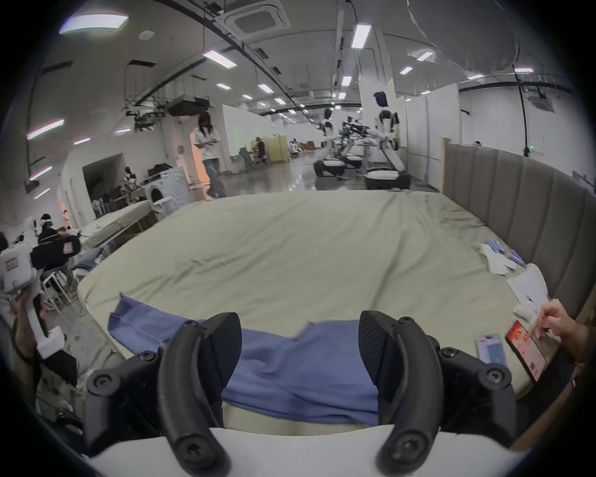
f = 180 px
**Would you say the spot at pixel [264, 113] lies more than 300 centimeters from where the camera is? Reply YES or NO.**
YES

**Compute the depth of the spot at pixel [449, 266] in camera coordinates. In cm, please.**
36 centimeters

**Work out how far the spot at pixel [409, 110] is from the camera's viewpoint. In cm, please.**
270 centimeters

**Distance of the spot at pixel [360, 267] from the lens, in cm?**
43 centimeters

**depth of the spot at pixel [198, 298]
In cm, please.**
38 centimeters

**What's the camera's distance to the spot at pixel [211, 283], in cm?**
42 centimeters

**Along the viewing direction, how far away is the spot at pixel [313, 110], in cm?**
678 centimeters

